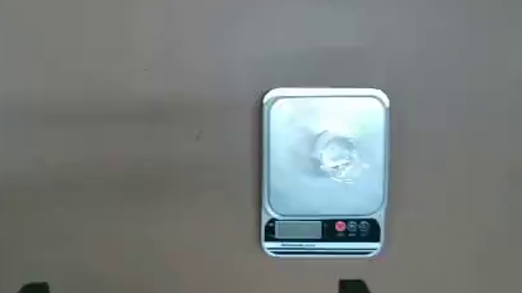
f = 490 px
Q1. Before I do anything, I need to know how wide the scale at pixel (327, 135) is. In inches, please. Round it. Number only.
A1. 6

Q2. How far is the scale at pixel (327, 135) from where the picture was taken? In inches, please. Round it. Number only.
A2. 22

